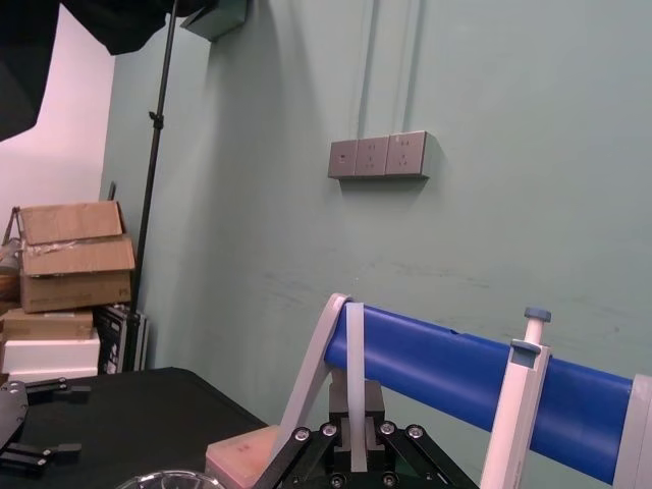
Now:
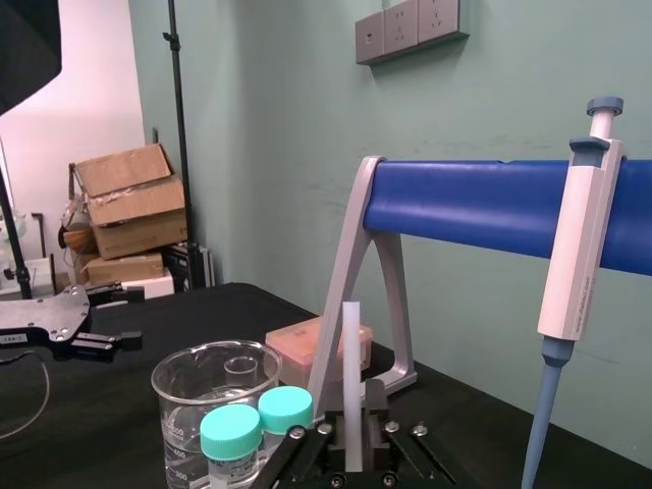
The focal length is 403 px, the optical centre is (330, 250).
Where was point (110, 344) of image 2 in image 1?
[44, 459]
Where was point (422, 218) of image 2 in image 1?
[380, 366]
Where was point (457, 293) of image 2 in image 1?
[396, 407]
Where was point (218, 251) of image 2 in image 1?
[156, 318]
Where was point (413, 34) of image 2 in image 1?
[381, 165]
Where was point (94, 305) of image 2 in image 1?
[31, 405]
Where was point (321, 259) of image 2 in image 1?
[265, 348]
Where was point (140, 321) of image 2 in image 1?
[65, 407]
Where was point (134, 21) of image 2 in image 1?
[117, 81]
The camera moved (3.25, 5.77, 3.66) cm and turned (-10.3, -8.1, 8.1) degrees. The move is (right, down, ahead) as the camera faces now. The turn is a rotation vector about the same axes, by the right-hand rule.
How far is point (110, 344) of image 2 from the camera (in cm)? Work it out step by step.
Match in image 1: (44, 459)
Lens distortion: small
With the camera's turn undone = (44, 459) rotated by (10.3, 8.1, -8.1) degrees = (161, 391)
Shift in x = 161 - 110 = 51 px
Pixels from centre = 161 - 330 = -169 px
Depth = (focal length * move right - pixels from centre * move ahead) / shift = (403 * 3.25 - (-169) * 3.66) / 51 = (1309.75 - (-618.54)) / 51 = 1928.29 / 51 = 37.8 cm
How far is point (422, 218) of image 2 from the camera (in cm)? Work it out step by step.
Match in image 1: (380, 366)
Lens distortion: small
With the camera's turn undone = (380, 366) rotated by (10.3, 8.1, -8.1) degrees = (447, 281)
Shift in y = 281 - 218 = 63 px
Pixels from centre = 281 - 250 = 31 px
Depth = (focal length * move down - pixels from centre * move ahead) / shift = (403 * 5.77 - 31 * 3.66) / 63 = (2325.31 - 113.46) / 63 = 2211.85 / 63 = 35.1 cm
